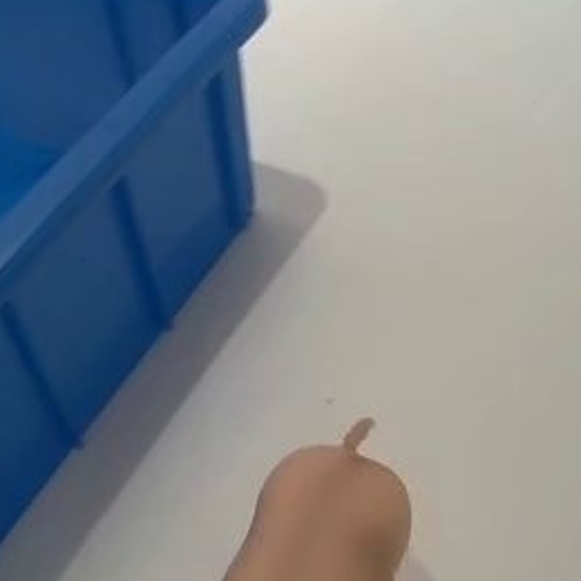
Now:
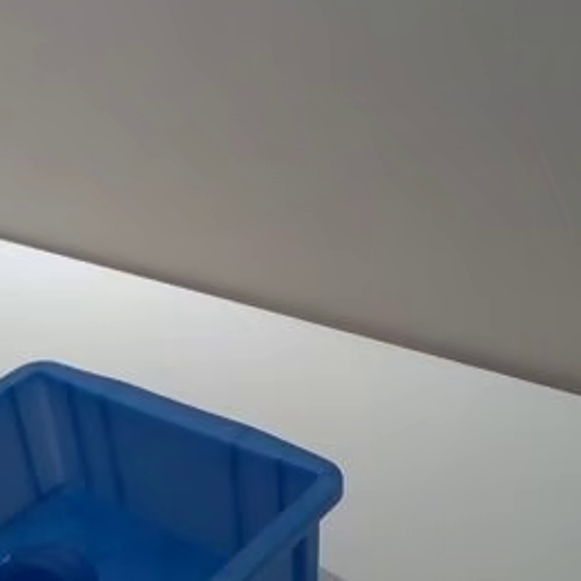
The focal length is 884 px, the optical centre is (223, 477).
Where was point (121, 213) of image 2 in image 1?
out of view
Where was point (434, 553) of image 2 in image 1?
[403, 125]
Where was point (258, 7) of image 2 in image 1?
out of view
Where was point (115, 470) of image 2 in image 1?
out of view
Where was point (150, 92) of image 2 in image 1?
out of view
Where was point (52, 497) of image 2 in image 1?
out of view
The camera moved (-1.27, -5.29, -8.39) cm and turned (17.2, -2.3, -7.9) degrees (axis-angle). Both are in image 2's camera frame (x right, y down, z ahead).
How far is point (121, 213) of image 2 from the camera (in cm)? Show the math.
Match in image 1: out of view, so can't triangulate
Estimated depth: about 66.2 cm
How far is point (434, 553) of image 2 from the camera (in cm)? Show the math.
Match in image 1: (403, 125)
Lens distortion: small
Corrected for the turn = (403, 125) rotated by (-17.2, 2.3, 7.9) degrees = (454, 433)
Disparity in y = 433 - 553 = -120 px
Pixels from centre = 433 - 477 = -44 px
Depth = (focal length * move down - pixels from centre * move ahead) / disparity = (884 * (-5.29) - (-44) * (-8.39)) / (-120) = (-4676.36 - 369.16) / (-120) = -5045.52 / (-120) = 42.0 cm
